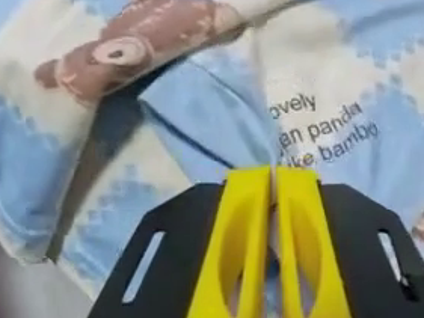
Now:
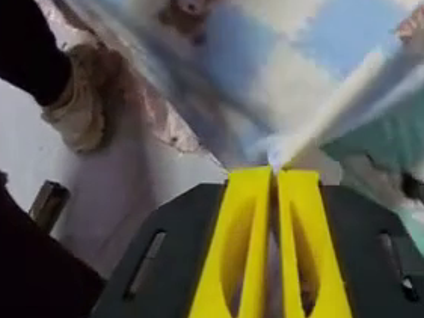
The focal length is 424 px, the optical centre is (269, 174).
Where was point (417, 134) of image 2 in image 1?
out of view
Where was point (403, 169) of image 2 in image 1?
out of view
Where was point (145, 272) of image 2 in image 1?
on the gripper
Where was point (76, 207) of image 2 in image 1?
out of view
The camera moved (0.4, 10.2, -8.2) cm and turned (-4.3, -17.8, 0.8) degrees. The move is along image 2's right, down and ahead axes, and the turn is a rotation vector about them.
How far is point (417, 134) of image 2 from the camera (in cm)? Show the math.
Match in image 1: out of view, so can't triangulate
Depth ≈ 27.0 cm
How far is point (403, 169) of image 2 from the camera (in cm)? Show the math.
Match in image 1: out of view, so can't triangulate
Depth ≈ 27.9 cm
